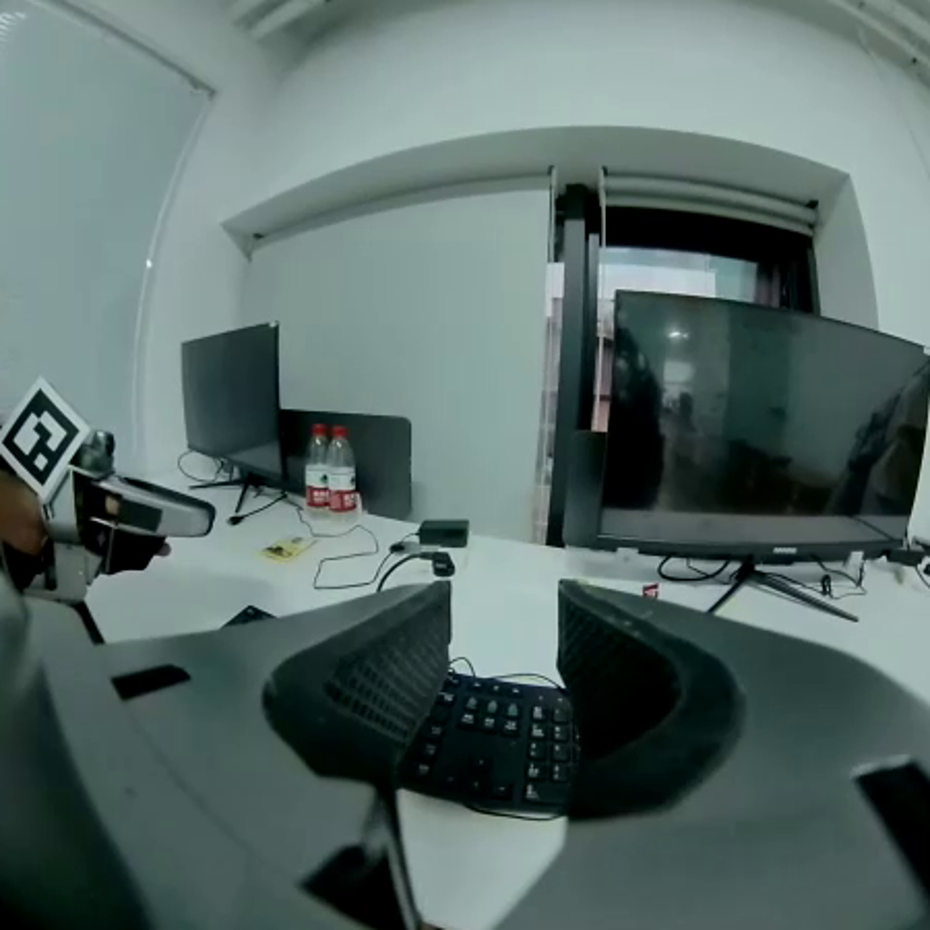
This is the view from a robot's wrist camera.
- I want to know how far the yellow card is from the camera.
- About 19.5 inches.
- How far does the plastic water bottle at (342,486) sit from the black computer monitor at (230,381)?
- I get 16.7 inches.
